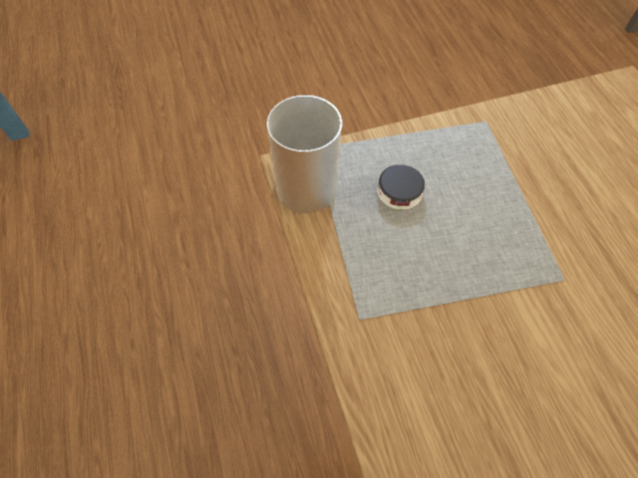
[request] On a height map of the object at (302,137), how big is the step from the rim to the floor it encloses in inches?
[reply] 6.8
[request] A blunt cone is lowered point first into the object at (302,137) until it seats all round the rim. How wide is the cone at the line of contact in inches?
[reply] 4.6
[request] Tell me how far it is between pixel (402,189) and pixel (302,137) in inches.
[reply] 8.1
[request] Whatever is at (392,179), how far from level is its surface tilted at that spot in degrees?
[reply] 0
